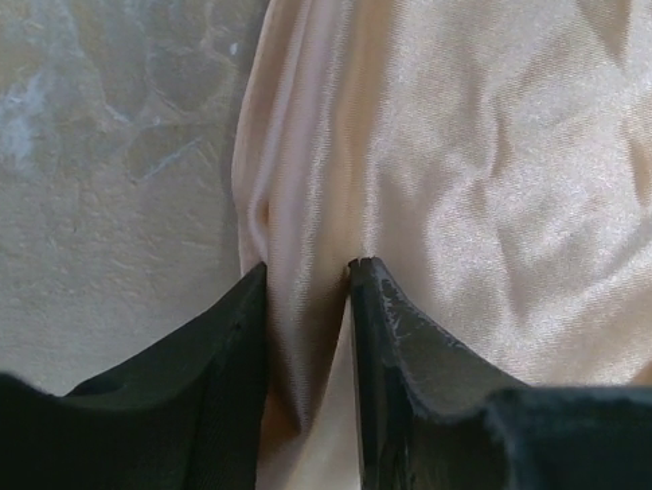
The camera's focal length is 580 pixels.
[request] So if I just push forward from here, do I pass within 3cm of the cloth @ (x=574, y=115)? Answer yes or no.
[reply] no
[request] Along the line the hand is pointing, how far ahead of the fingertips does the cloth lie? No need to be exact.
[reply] approx. 4cm
